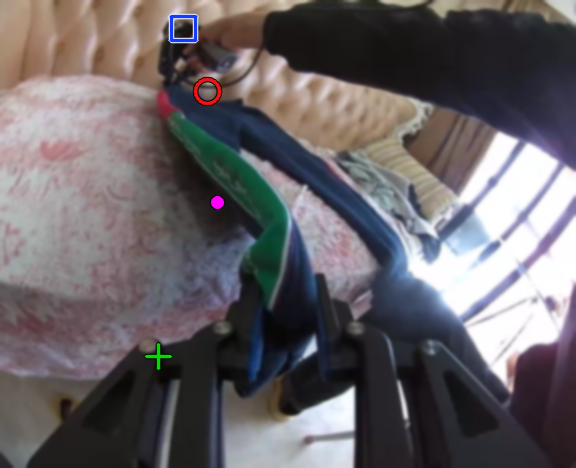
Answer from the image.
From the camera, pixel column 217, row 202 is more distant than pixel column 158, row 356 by 24.2 cm.
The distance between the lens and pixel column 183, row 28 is 29.0 cm.
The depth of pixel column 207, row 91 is 60.5 cm.
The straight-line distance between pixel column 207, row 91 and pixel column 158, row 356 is 73.0 cm.
